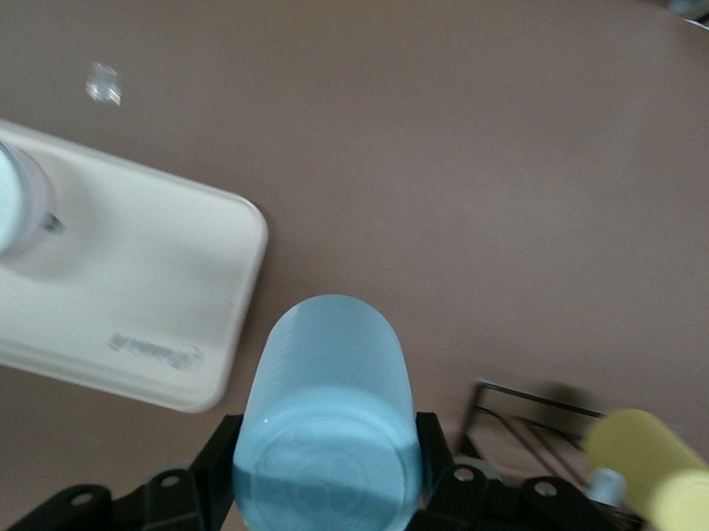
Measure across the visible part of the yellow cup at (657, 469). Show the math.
True span ≈ 7.2 cm
Edge pixels: (625, 504), (684, 441)
Span in pixels = √((684 − 625)² + (504 − 441)²) = 86 px
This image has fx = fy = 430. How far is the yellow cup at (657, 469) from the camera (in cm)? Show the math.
Distance from the camera = focal length × true span / span in pixels = 430 × 7.2 / 86 = 36.0 cm
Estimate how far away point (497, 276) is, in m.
0.44
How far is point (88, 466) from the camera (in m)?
0.43
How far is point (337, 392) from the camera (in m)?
0.12
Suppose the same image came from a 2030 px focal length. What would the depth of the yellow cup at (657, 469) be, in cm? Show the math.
Distance from the camera = focal length × true span / span in pixels = 2030 × 7.2 / 86 = 170.0 cm
